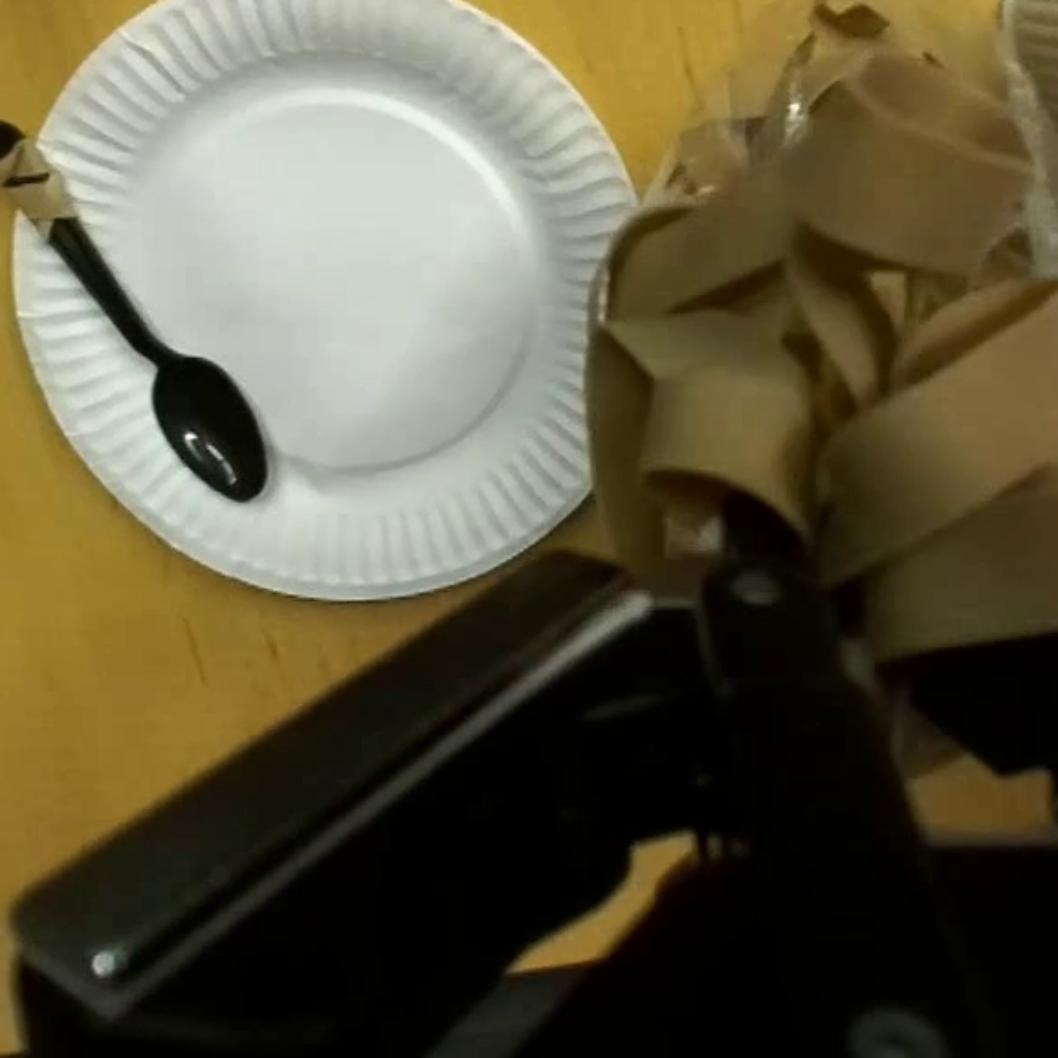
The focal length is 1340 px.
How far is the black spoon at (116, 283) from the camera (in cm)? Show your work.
Real size ≈ 15.3 cm
Endpoints: (9, 123), (256, 494)
Apparent size = √((256 − 9)² + (494 − 123)²) = 446 px
Depth = focal length × real size / apparent size = 1340 × 15.3 / 446 = 46.0 cm
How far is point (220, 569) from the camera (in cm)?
49.7
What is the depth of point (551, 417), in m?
0.48
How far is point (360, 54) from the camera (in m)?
0.45
